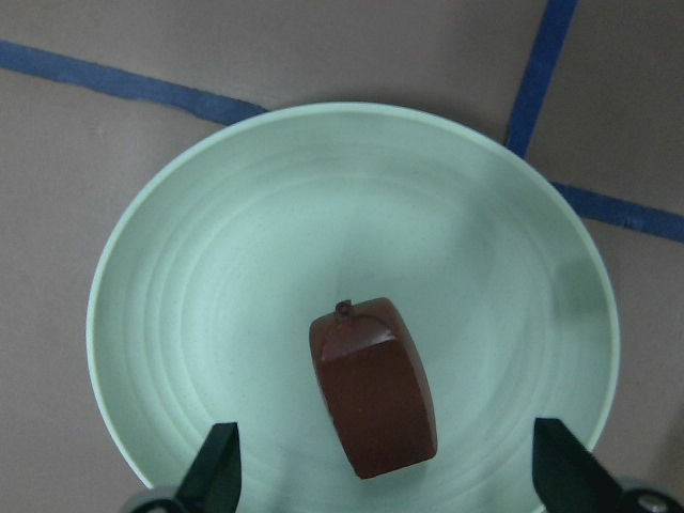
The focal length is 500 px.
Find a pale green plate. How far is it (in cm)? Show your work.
Pixel: (305, 208)
Endpoints: (89, 308), (615, 308)
Apparent size = 615 − 89 = 526 px
Real size ≈ 18.8 cm
Depth = focal length × real size / apparent size = 500 × 18.8 / 526 = 17.9 cm
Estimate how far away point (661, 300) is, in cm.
19.8
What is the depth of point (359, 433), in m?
0.167
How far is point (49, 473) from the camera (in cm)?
24.1
